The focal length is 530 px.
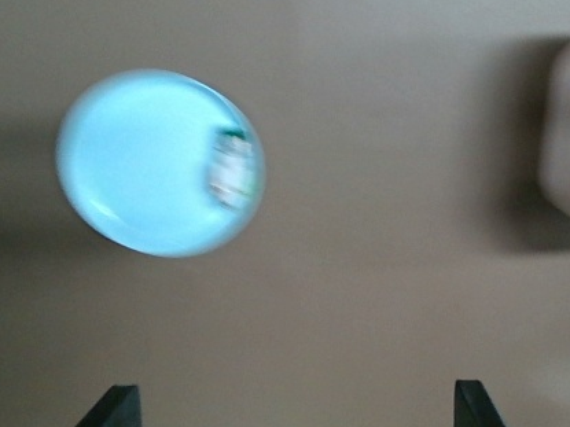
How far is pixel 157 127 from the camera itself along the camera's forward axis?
539mm

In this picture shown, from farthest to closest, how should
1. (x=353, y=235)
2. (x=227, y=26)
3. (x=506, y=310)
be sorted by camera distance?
(x=506, y=310)
(x=353, y=235)
(x=227, y=26)

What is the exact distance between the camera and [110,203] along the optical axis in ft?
1.84

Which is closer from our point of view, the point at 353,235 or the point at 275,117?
the point at 275,117

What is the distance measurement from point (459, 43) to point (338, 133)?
159mm

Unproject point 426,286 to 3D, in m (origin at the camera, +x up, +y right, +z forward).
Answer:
(-0.087, 0.170, 0.628)

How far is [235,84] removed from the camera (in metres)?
0.53

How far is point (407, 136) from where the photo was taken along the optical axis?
56.6 cm

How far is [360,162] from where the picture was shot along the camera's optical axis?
571 millimetres

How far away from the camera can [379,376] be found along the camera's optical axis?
2.179 feet

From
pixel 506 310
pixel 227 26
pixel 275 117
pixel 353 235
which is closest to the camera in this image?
pixel 227 26

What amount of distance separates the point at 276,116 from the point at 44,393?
1.334 feet

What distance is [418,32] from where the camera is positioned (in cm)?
53.1

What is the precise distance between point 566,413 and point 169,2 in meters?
0.72

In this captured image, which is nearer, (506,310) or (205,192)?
(205,192)

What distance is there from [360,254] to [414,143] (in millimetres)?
140

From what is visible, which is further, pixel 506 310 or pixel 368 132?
pixel 506 310

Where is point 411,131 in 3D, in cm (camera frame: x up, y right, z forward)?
(8.9, 13.7, 56.4)

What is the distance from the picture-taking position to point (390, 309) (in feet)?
2.08

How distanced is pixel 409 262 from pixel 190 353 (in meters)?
0.27

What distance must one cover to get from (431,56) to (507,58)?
3.36 inches

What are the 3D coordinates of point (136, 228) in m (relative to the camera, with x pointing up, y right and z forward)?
(-0.015, -0.153, 0.570)

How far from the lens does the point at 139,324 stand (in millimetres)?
611
